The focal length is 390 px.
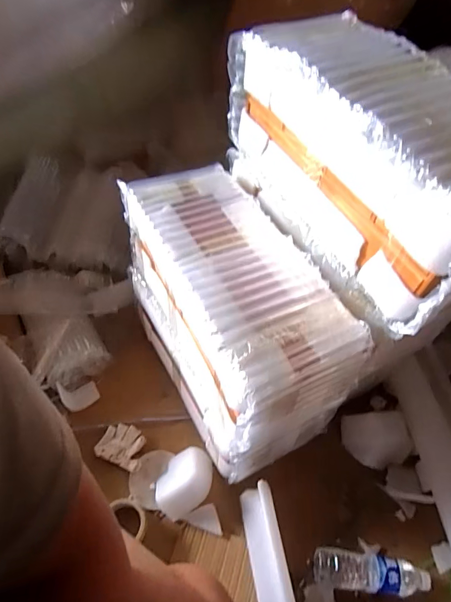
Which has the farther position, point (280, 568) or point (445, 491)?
point (445, 491)

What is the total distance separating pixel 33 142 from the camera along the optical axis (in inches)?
55.63

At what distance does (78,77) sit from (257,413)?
1457 millimetres

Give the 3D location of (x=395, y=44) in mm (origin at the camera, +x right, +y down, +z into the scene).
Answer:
(265, -395, 612)

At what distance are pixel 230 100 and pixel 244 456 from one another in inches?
25.86

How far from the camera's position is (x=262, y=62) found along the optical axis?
2.079ft

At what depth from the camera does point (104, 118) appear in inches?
56.58

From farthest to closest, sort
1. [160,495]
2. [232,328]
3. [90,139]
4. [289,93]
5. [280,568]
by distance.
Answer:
[90,139] > [160,495] > [280,568] > [289,93] > [232,328]

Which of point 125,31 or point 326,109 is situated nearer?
point 326,109

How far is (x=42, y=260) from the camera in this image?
3.766 ft

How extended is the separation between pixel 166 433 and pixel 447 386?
65.9 cm

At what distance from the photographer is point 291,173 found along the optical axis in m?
0.68

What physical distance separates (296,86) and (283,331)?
1.182 ft

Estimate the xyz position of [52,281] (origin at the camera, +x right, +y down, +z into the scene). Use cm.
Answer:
(-46.2, -4.9, 106.3)

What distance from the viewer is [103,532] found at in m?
0.25

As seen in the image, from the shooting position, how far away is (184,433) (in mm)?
873

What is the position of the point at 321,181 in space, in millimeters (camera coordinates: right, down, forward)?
(153, -186, 617)

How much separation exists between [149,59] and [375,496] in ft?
5.11

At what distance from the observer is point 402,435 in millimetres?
833

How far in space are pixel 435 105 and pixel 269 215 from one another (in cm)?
30.3

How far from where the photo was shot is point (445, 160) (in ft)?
1.51

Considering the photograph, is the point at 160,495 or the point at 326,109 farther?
the point at 160,495

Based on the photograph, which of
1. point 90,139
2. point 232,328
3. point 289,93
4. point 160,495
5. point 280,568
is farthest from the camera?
point 90,139
